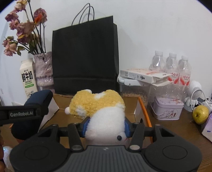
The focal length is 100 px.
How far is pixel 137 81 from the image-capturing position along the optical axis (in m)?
0.28

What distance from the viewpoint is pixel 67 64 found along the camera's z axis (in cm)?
32.2

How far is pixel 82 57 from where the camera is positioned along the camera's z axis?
0.30 metres

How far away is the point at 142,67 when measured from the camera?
0.37m

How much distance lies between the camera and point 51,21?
354 mm

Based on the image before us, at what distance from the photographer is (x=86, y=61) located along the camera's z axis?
300mm

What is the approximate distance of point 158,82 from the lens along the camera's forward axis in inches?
9.41

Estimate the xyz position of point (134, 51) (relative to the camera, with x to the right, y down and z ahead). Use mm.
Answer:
(111, -176, 352)

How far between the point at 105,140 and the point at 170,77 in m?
0.34

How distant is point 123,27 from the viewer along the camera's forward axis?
1.048 ft

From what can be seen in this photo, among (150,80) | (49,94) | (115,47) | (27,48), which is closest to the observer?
(49,94)

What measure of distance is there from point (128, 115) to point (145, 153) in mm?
283

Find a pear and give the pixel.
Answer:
[200, 114]

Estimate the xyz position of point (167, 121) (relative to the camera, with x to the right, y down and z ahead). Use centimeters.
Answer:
(20.7, 8.8, 28.1)

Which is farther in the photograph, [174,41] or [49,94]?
[174,41]

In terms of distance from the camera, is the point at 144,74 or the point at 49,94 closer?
the point at 49,94

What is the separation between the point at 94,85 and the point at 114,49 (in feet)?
0.43

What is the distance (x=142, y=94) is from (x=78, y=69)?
23.2cm

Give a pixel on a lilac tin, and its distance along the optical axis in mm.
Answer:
[168, 109], 269 mm
